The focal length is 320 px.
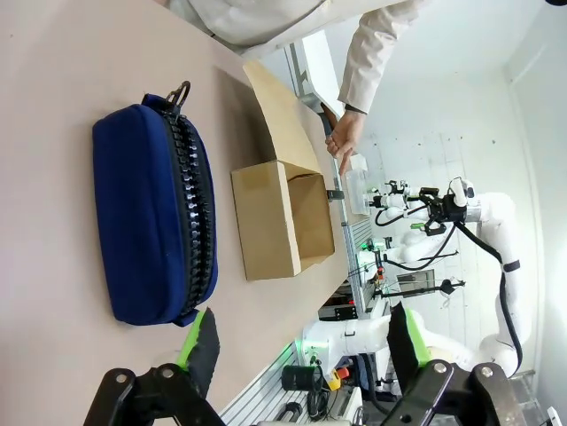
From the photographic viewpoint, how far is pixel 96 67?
0.28 metres

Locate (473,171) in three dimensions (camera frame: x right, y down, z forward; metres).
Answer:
(2.028, -0.493, 3.000)

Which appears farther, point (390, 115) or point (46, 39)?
point (390, 115)

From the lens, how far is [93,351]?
0.798 feet

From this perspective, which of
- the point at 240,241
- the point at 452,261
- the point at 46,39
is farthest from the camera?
the point at 452,261

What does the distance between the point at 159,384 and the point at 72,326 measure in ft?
0.67

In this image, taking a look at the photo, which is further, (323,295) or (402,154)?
(402,154)

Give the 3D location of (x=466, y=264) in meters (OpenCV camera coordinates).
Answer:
(2.007, 0.507, 3.116)

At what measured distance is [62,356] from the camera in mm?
211

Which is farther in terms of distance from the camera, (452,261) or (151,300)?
(452,261)

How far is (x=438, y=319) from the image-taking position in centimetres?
330.9

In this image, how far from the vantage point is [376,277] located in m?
2.32

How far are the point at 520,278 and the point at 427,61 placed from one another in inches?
105.04

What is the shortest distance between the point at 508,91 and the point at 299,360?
3.45 meters

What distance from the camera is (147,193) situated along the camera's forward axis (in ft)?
0.82

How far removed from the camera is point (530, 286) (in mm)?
2839

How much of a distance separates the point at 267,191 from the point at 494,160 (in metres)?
3.35

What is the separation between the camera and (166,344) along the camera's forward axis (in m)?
0.33

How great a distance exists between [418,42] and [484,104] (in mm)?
1148

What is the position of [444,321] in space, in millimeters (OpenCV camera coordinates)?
(1865, 1206, 3283)

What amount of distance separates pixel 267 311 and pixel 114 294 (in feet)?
1.10

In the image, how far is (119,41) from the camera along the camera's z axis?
1.039 ft

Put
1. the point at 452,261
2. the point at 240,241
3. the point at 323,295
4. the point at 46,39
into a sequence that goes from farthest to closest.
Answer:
the point at 452,261
the point at 323,295
the point at 240,241
the point at 46,39
